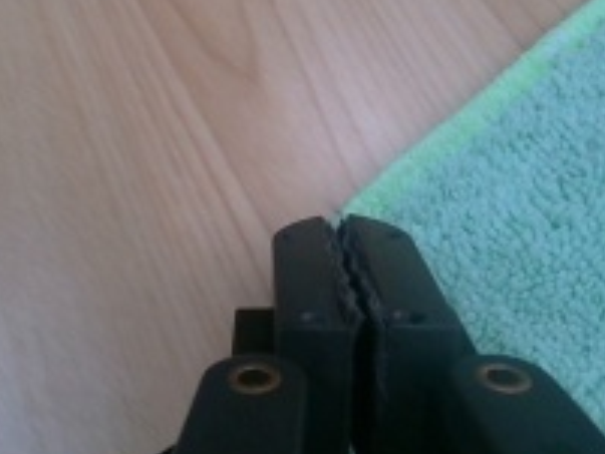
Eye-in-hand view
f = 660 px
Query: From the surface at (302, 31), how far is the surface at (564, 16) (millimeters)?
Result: 56 millimetres
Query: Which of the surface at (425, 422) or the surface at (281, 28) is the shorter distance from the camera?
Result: the surface at (425, 422)
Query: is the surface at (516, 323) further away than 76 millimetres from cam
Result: yes
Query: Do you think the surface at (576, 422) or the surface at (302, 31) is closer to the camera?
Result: the surface at (576, 422)
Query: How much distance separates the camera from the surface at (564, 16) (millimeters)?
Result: 142 millimetres
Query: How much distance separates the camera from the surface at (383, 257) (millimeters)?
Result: 89 millimetres
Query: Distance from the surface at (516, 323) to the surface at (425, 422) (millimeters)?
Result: 49 millimetres
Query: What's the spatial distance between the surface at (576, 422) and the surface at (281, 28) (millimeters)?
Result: 105 millimetres
